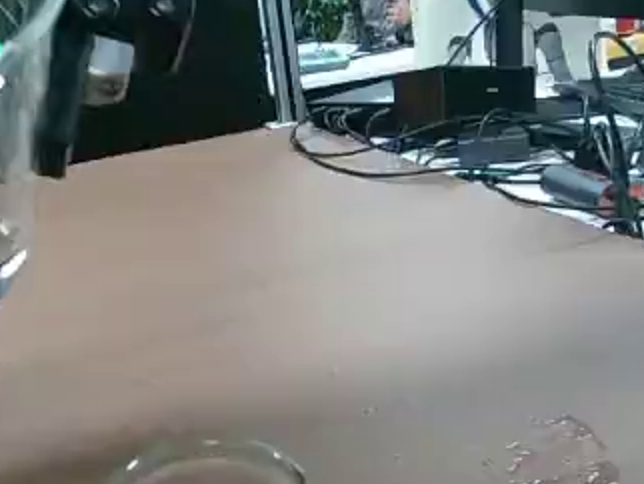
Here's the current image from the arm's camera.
The spot at 225,161 appears at a camera distance of 116.4 cm.
The spot at 493,227 appears at a camera distance of 72.0 cm.
The spot at 3,337 appears at a camera distance of 59.1 cm.
